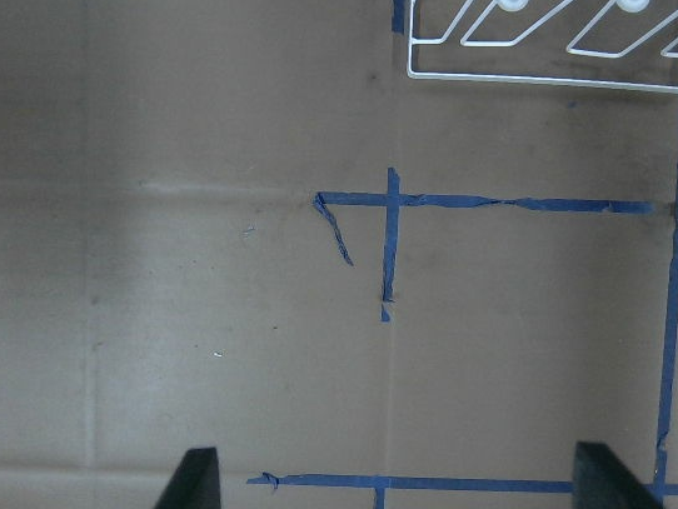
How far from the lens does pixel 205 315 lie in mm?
489

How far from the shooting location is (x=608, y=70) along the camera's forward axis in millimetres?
467

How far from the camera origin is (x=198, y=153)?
479 millimetres

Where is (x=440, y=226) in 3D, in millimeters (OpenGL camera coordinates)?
(84, 23, -480)

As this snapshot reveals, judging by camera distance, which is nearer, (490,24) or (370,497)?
(490,24)

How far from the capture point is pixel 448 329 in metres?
0.486

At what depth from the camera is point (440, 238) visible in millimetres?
481

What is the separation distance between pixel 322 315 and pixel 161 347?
13.7 cm

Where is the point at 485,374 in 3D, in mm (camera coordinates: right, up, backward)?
(124, -101, -489)

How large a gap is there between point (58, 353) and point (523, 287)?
1.292ft

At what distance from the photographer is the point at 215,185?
1.576ft

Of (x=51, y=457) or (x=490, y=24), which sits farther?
(x=51, y=457)

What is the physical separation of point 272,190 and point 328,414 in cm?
19.4

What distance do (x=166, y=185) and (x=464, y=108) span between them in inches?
9.93

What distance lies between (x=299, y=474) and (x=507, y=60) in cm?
38.6

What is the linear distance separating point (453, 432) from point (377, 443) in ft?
0.214

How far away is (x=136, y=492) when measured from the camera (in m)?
0.502

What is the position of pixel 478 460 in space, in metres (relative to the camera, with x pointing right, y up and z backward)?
(0.119, -0.176, -0.495)

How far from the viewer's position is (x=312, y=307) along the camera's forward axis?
19.17 inches

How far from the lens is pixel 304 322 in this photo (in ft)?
1.601
